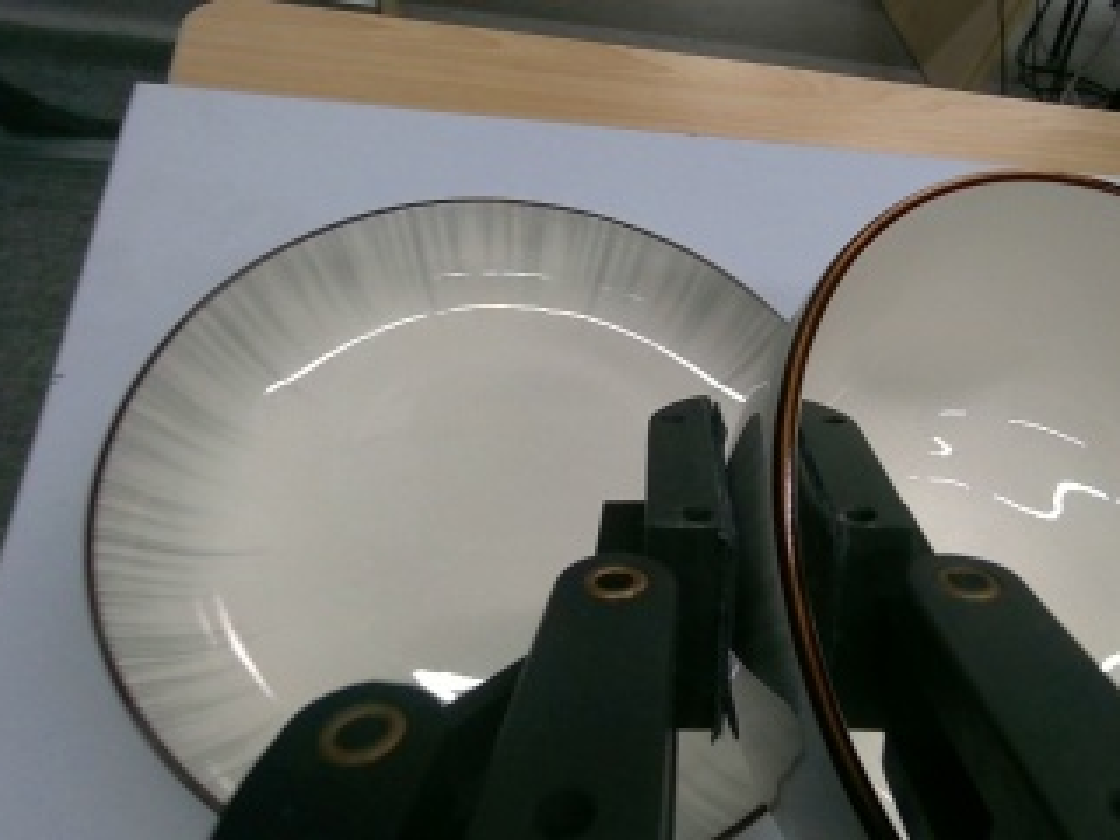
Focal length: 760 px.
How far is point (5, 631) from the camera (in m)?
0.16
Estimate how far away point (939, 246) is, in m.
0.10
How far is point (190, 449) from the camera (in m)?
0.17
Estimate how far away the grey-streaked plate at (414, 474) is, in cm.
18.8
